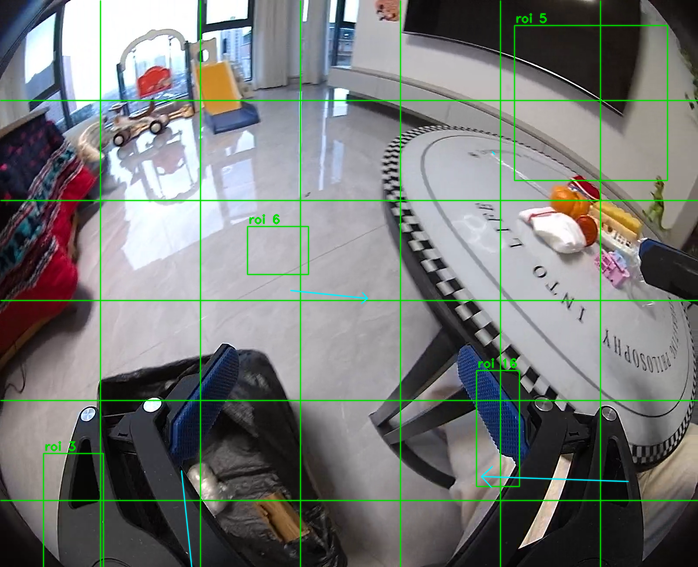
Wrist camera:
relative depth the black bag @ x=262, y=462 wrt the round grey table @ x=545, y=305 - 4.9 cm
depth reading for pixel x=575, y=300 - 20.6 cm
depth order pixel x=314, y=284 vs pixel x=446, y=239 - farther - Pixel x=314, y=284
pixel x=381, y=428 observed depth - 48.7 cm
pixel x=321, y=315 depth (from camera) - 66.4 cm
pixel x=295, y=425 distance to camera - 34.1 cm
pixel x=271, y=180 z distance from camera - 107.2 cm
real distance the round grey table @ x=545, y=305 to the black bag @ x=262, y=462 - 34.0 cm
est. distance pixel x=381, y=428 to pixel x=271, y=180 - 101.7 cm
